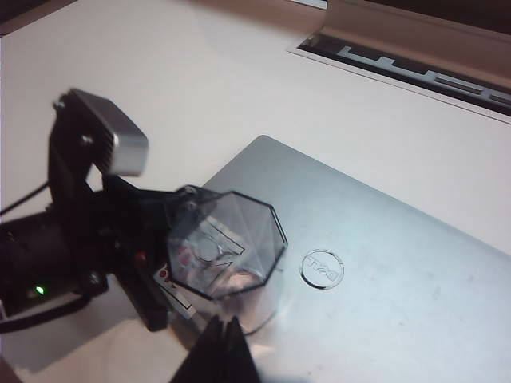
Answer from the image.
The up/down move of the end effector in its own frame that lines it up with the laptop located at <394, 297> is 6.4 inches down.
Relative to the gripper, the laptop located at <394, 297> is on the right.
